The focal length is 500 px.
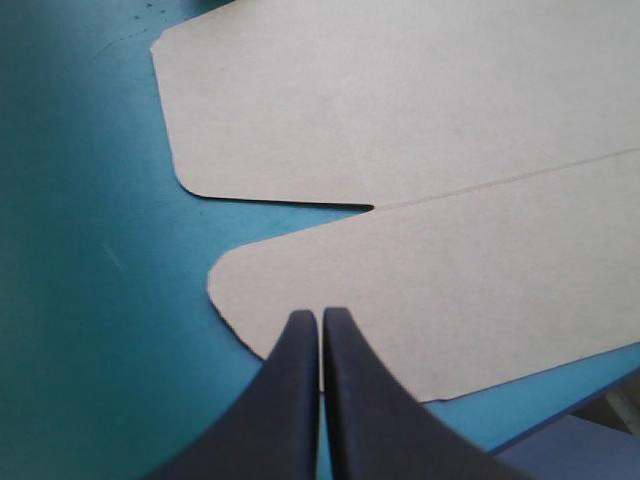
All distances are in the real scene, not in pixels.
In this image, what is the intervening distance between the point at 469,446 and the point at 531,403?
18.4 centimetres

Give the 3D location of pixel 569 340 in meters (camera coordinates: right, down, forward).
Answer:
(0.117, 0.047, 0.241)

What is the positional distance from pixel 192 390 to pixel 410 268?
0.116m

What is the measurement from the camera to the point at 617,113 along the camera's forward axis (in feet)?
0.979

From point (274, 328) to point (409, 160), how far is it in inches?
4.69

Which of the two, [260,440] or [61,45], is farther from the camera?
[61,45]

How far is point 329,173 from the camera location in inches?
10.57

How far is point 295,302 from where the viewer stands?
238 mm

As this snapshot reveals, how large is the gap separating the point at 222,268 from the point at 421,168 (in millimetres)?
121

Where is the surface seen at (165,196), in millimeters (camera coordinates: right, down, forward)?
(-80, -23, 256)

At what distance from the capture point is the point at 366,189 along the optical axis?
26.6 cm

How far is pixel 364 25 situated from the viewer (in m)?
0.315

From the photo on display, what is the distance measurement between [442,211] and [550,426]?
4.33 inches

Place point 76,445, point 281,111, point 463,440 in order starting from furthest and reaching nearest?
point 281,111 > point 76,445 > point 463,440

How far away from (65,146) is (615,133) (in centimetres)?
30.9

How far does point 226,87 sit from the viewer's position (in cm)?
28.7

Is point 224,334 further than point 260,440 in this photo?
Yes

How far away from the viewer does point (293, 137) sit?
277mm

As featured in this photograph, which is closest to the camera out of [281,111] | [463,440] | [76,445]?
[463,440]

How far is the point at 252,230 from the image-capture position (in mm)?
252

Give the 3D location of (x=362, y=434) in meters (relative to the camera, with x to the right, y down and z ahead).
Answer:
(0.006, 0.027, 0.070)

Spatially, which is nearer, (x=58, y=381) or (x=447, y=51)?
(x=58, y=381)

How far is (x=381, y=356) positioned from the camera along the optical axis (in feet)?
0.758
